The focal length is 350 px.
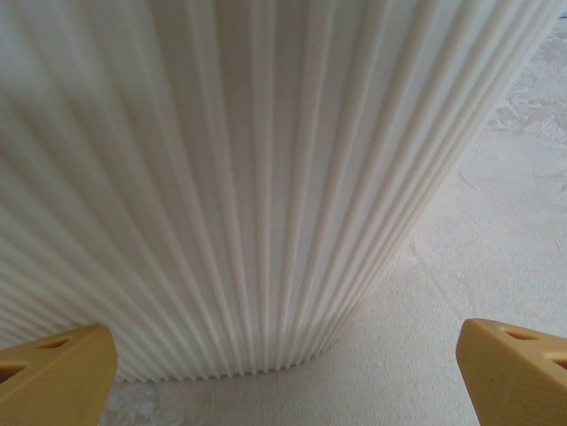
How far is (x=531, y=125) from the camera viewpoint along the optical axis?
0.277 meters

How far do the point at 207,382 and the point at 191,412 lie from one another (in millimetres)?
13

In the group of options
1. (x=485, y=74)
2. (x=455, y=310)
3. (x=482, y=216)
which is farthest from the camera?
(x=482, y=216)

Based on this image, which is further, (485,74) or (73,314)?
(73,314)

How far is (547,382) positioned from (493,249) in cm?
15.4

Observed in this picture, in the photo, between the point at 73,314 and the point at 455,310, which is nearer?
the point at 73,314

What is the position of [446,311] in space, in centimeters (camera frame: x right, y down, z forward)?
(8.5, 5.1, 17.4)

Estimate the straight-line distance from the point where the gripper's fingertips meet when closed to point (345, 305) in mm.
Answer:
39

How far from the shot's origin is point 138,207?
63 millimetres

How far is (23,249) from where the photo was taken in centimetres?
6.7

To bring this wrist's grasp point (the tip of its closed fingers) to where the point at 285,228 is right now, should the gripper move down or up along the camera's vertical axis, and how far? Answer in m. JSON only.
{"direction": "up", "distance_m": 0.030}

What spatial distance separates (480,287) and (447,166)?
132 mm

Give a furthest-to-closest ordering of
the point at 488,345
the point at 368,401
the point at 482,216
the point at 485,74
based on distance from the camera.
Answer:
the point at 482,216 > the point at 368,401 > the point at 488,345 > the point at 485,74

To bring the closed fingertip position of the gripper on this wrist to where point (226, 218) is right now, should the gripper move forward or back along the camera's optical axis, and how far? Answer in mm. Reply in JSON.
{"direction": "back", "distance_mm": 25}

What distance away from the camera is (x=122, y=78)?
4.6cm

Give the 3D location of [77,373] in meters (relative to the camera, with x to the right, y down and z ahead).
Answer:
(-0.047, 0.037, 0.079)

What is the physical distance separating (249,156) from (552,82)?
38.8 centimetres

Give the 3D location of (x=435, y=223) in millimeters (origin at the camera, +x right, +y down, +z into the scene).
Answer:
(95, 8, 211)

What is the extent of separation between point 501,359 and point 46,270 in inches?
3.99

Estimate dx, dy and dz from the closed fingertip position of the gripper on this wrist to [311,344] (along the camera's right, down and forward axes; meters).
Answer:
(0.012, 0.021, 0.048)

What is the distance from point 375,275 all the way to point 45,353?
0.095 meters

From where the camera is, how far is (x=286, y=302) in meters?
0.103

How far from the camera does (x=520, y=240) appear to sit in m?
0.203

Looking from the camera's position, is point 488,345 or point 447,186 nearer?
point 488,345

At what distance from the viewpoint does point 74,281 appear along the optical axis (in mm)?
78

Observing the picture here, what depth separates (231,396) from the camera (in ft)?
0.485

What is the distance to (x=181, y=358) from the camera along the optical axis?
0.126 metres
